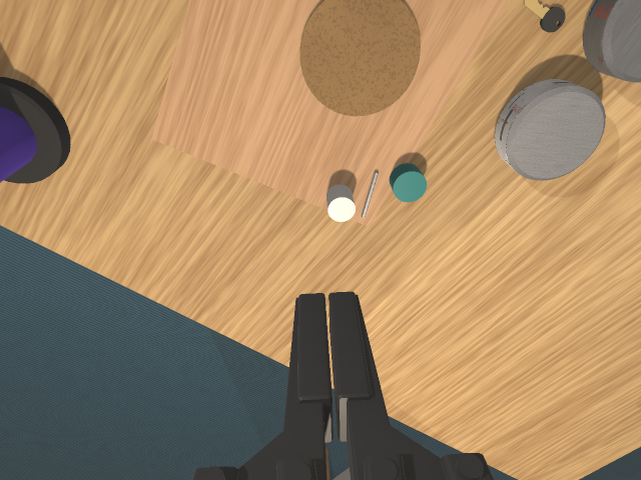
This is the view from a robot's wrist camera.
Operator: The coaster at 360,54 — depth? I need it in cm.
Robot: 35.2 centimetres
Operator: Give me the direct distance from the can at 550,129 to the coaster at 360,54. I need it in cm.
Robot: 17.5 centimetres
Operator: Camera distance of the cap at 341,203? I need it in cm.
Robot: 39.6 centimetres
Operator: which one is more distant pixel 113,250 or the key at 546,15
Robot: pixel 113,250
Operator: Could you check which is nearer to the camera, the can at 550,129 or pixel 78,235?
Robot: the can at 550,129
